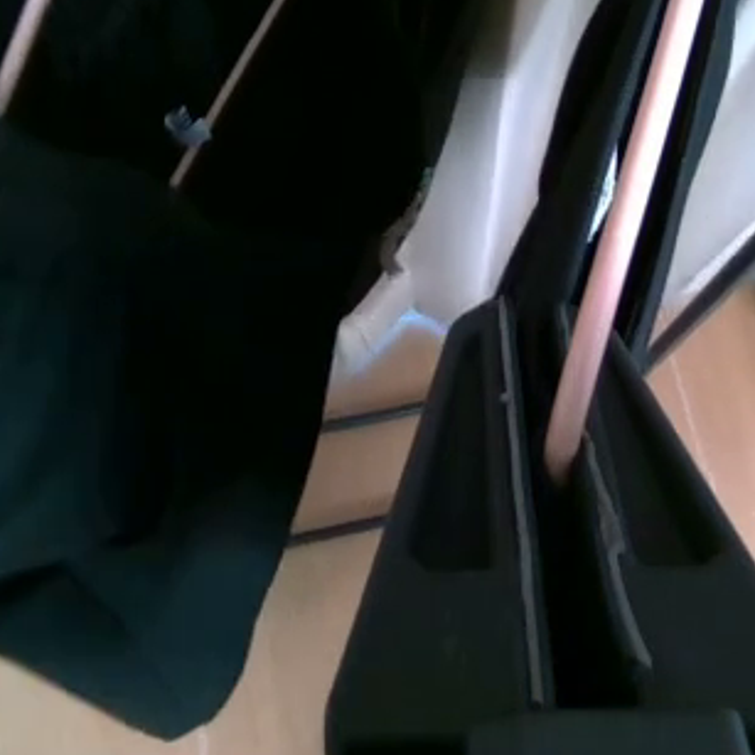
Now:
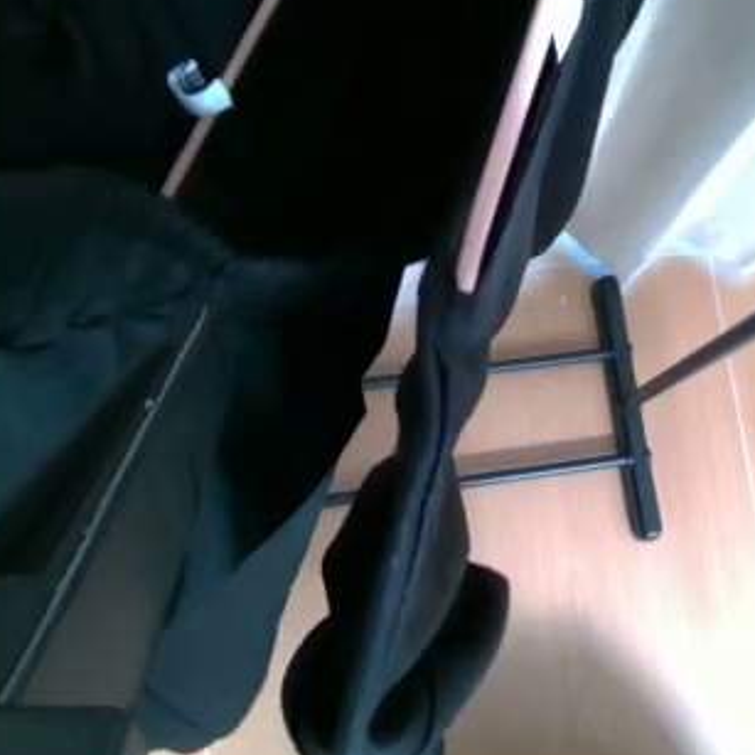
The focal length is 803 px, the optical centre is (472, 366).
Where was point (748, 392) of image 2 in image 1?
[696, 395]
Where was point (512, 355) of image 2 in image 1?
hidden
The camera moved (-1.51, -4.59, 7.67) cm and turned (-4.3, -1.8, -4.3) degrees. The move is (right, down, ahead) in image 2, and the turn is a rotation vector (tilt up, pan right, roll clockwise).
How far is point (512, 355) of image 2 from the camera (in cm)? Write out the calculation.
In image 1: hidden, so can't triangulate
Depth by eye ≈ 126.8 cm
